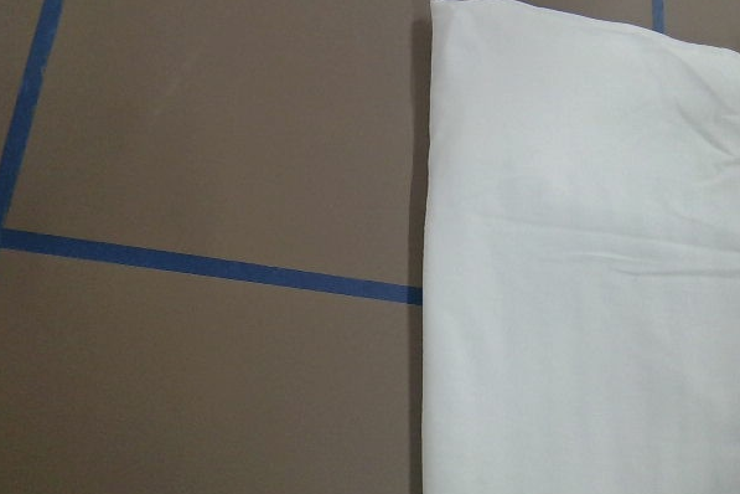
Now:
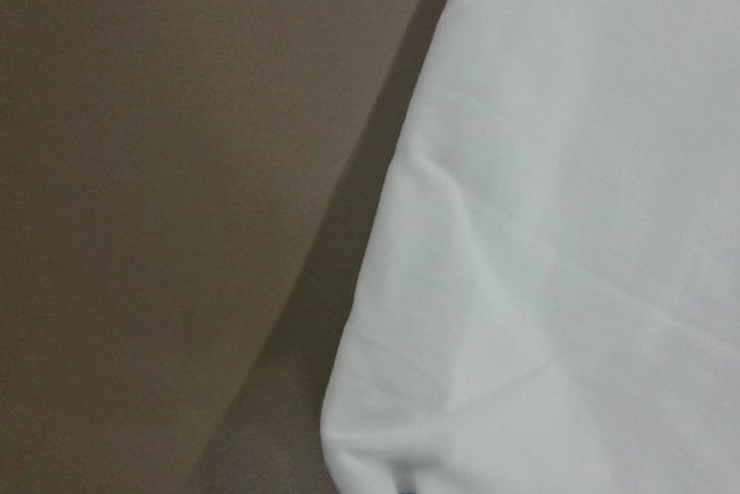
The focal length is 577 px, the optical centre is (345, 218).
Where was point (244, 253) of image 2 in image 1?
out of view
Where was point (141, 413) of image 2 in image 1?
out of view
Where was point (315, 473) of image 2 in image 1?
out of view
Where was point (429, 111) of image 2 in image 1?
out of view
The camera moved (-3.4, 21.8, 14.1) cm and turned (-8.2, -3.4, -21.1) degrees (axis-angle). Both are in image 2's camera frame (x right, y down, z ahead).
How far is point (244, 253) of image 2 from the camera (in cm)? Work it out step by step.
In image 1: out of view, so can't triangulate
Depth by eye: about 16.6 cm
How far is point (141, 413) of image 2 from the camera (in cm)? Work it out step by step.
In image 1: out of view, so can't triangulate
Depth by eye: about 16.1 cm
